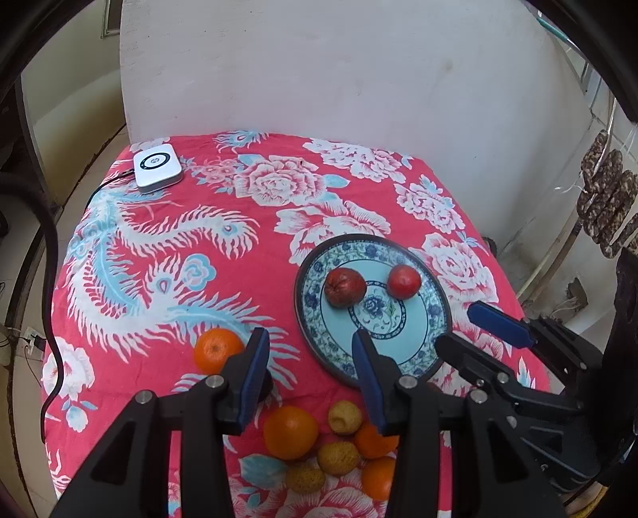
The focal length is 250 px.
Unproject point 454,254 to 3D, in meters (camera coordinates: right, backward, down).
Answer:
(0.194, -0.281, -0.024)

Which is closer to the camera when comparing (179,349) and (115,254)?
(179,349)

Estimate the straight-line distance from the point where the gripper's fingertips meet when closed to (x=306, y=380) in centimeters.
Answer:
5.3

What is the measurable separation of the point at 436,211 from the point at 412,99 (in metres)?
0.213

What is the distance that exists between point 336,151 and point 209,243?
0.265m

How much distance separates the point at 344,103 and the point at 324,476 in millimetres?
455

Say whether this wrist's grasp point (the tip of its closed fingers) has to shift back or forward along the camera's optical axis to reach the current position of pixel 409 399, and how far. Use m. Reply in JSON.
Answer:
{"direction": "back", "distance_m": 0.063}

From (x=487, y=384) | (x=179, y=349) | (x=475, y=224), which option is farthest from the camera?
(x=475, y=224)

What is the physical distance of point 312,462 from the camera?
0.126 metres

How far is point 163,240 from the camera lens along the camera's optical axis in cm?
20.0

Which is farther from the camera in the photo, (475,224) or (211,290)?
(475,224)

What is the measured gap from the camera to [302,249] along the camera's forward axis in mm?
230

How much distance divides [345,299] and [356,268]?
2.06 inches

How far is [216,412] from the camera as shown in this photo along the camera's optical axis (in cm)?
6.5

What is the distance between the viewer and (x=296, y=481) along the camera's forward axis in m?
0.106

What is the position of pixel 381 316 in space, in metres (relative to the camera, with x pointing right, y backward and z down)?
(0.063, -0.201, 0.038)

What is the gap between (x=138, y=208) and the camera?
0.212m

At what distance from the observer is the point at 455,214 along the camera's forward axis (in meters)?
0.344

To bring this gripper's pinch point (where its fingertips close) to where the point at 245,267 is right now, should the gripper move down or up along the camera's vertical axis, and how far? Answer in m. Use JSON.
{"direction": "up", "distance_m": 0.039}

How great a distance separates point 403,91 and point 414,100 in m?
0.030

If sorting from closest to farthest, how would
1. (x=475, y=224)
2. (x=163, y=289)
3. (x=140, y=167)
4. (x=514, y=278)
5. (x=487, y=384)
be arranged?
1. (x=487, y=384)
2. (x=163, y=289)
3. (x=140, y=167)
4. (x=475, y=224)
5. (x=514, y=278)

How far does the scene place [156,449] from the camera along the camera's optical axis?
0.048 meters

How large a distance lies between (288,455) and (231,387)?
80 millimetres

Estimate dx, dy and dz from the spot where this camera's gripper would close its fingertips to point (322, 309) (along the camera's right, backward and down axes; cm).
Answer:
(1.2, -6.3, -0.6)

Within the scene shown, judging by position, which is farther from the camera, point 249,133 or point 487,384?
point 249,133

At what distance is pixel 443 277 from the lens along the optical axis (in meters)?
0.249

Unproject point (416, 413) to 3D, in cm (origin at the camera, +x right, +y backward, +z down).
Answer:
(3.3, -6.0, 4.3)
